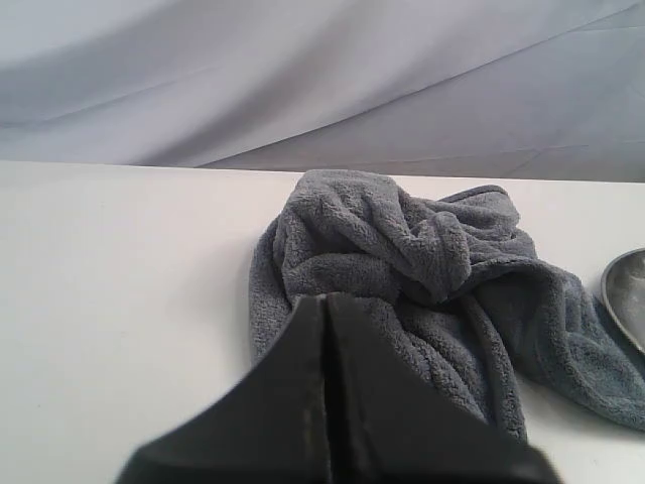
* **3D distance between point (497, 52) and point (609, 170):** 384 mm
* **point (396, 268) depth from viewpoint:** 365 mm
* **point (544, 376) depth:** 357 mm
